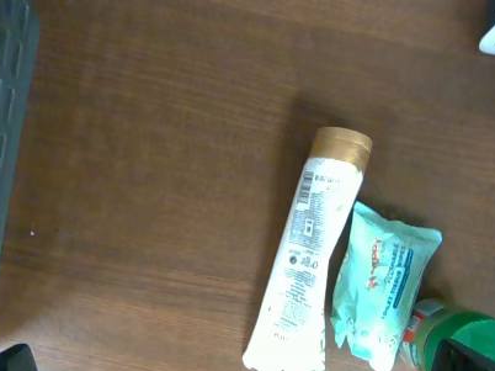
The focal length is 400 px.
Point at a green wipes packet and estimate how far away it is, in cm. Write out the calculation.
Position in the image: (393, 247)
Edges: (352, 353), (398, 221)
Apparent span = sqrt((398 - 352)^2 + (353 - 221)^2) = 140 px
Physical span: about 11.6 cm
Distance = focal length * physical span / apparent span = 400 * 11.6 / 140 = 33.1 cm
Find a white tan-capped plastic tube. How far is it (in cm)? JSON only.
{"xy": [283, 355], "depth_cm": 32.6}
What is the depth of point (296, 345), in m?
0.321
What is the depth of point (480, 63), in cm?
36.3
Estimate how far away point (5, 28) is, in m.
0.288
